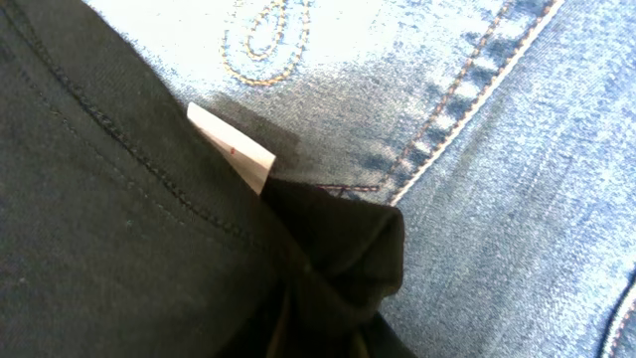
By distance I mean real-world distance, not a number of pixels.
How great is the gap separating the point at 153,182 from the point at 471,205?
8.8 cm

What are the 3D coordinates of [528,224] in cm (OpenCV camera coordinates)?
(5.7, 1.2, 8.7)

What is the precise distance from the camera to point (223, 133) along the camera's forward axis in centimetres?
8.9

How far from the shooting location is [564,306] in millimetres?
88

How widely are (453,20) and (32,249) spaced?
0.139m

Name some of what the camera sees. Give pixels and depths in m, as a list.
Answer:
- small white tag [234,149]: 0.089 m
- denim [497,199]: 0.087 m

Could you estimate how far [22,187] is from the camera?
0.310ft

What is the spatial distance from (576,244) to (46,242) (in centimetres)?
15.3

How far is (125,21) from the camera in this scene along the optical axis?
0.302 feet

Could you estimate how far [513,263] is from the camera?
8.8cm

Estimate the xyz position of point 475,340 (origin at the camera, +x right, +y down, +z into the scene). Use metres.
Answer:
(0.044, 0.045, 0.089)

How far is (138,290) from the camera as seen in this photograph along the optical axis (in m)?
0.094

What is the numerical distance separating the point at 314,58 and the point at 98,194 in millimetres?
73

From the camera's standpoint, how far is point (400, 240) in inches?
3.36

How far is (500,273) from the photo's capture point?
0.088 m
